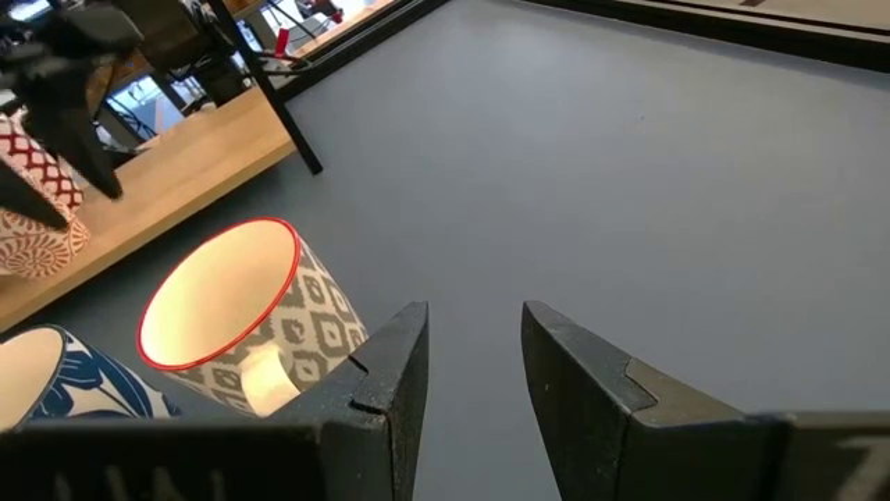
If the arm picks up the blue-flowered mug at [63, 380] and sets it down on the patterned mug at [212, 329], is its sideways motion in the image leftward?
no
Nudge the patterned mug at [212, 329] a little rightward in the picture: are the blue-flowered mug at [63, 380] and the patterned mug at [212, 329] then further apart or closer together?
further apart
